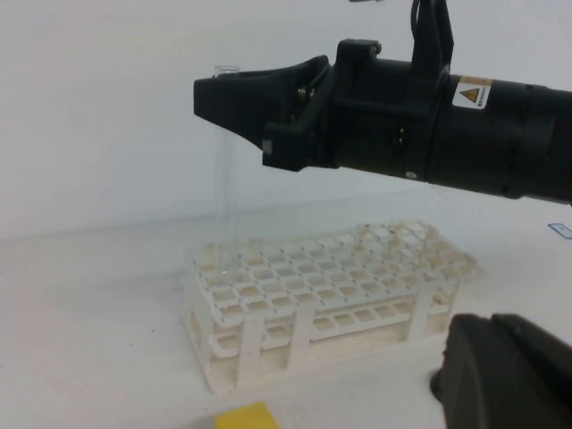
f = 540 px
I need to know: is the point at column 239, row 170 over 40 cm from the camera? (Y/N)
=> Y
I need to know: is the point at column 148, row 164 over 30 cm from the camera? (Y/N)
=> Y
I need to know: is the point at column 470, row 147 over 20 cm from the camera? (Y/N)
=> Y
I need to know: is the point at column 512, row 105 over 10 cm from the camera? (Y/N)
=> Y
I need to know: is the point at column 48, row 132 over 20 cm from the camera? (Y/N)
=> Y
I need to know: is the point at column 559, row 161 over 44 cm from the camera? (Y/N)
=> N
